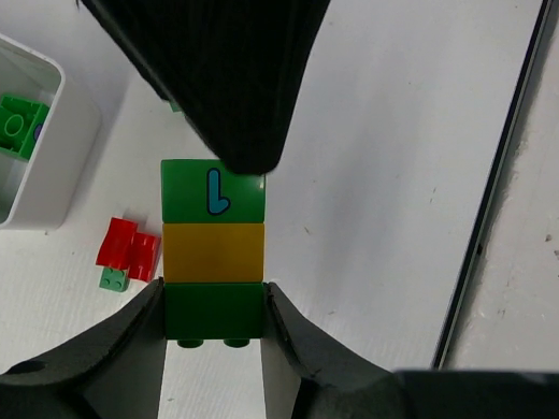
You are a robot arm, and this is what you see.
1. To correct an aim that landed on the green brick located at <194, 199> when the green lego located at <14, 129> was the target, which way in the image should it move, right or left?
left
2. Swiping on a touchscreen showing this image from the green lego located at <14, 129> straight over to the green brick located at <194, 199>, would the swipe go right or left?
right
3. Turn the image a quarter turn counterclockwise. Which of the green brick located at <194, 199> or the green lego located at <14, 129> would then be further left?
the green lego
